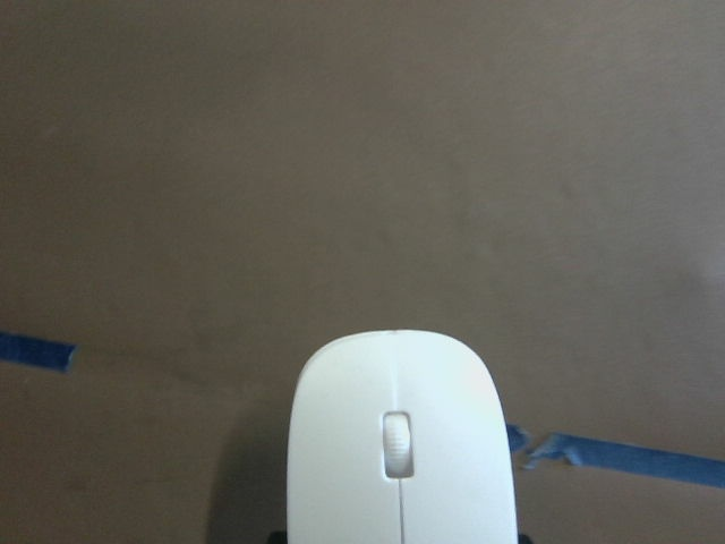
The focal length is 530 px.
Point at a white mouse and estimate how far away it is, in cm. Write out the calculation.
Pixel: (399, 458)
Edge pixels: (289, 436), (505, 436)
Size in pixels = 505 - 289 = 216 px
Real size ≈ 4.9 cm
Depth = focal length · real size / size in pixels = 530 · 4.9 / 216 = 12.0 cm
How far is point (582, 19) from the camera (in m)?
0.193
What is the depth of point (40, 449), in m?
0.186
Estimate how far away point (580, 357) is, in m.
0.192
